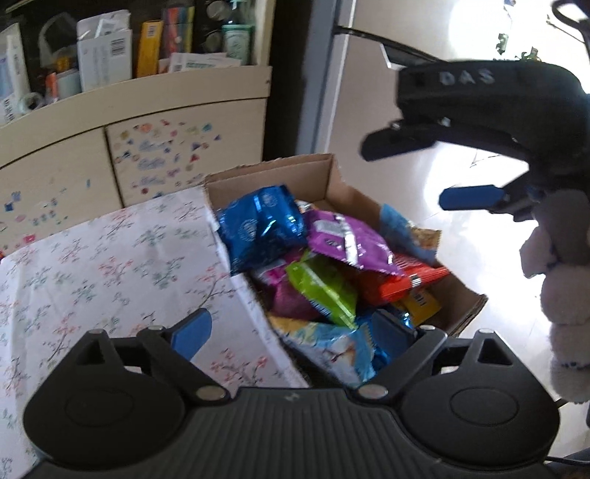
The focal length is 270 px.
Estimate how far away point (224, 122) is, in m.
0.404
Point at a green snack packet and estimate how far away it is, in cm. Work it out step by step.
Pixel: (312, 275)
Edges: (299, 261), (354, 316)
Apparent span = sqrt((354 - 299)**2 + (316 - 261)**2) = 78 px
Physical span ~ 6.2 cm
Distance = focal length * physical span / apparent span = 270 * 6.2 / 78 = 21.5 cm
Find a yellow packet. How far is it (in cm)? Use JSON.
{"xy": [420, 303], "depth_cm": 26.9}
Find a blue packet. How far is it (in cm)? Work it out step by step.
Pixel: (261, 225)
Edges: (224, 243), (299, 212)
Apparent span = sqrt((299 - 224)**2 + (243 - 212)**2) = 81 px
Physical span ~ 7.4 cm
Distance = focal length * physical span / apparent span = 270 * 7.4 / 81 = 24.7 cm
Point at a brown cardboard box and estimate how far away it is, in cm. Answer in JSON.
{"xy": [312, 177], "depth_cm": 38.5}
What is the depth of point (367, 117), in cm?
42.1
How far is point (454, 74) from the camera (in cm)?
7.4
